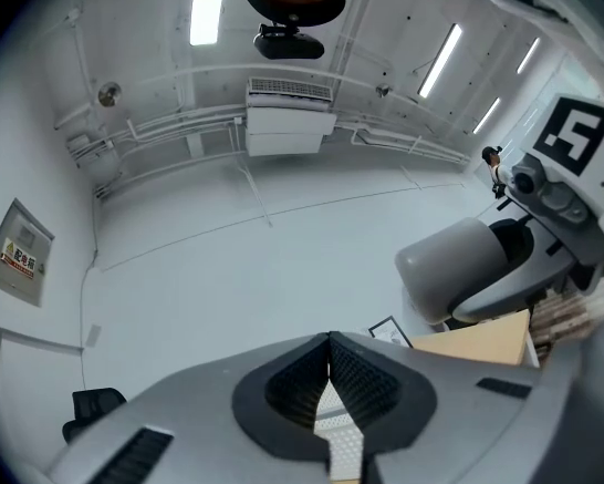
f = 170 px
**Point (251, 224) — depth?**
1.4 meters

**Based on this photo, what's the distance between point (251, 224) and point (324, 189)?**
0.9 meters

**Which has the lower depth value, point (365, 194) or point (200, 302)?**
point (200, 302)

**Which is more close to camera, point (324, 189) or point (200, 208)?**
point (200, 208)

**Is the distance from the camera to point (308, 209) greater than the distance to point (212, 331)? Return a boolean.**
true

